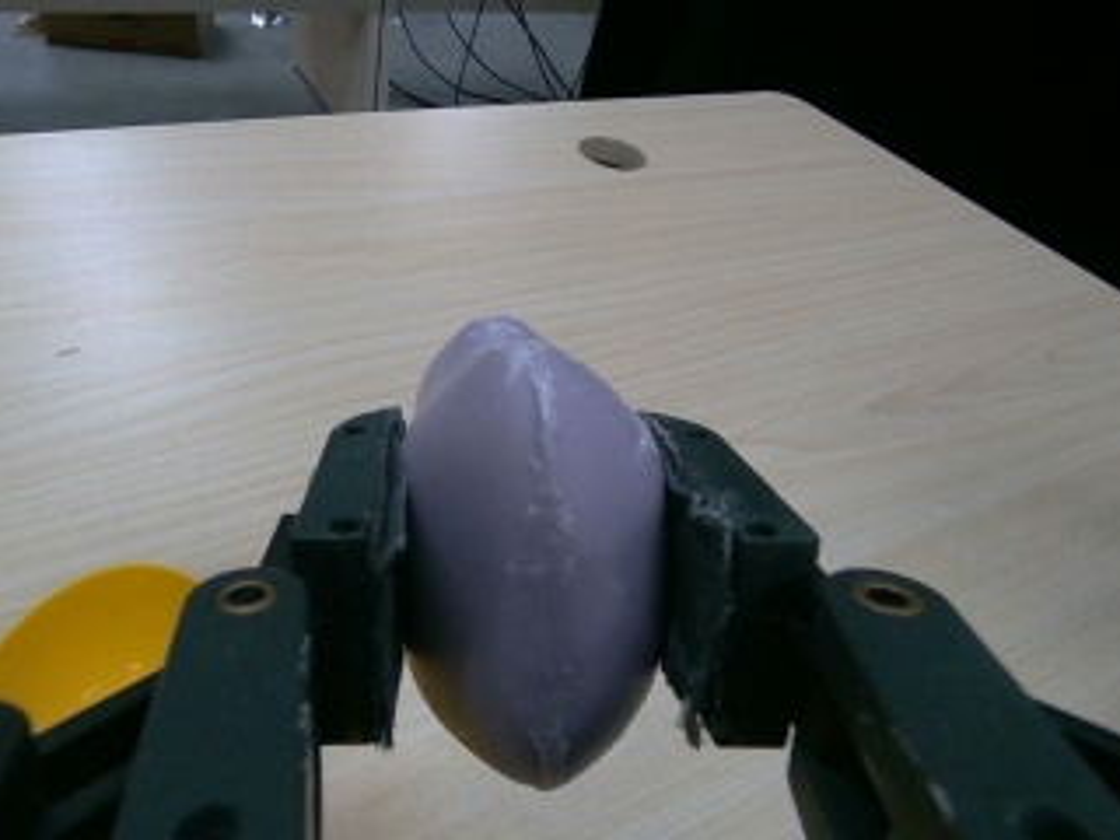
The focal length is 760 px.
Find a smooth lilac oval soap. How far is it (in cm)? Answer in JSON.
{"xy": [533, 579], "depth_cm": 7.6}
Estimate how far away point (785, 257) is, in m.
0.468
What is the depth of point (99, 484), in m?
0.276
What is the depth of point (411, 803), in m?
0.213
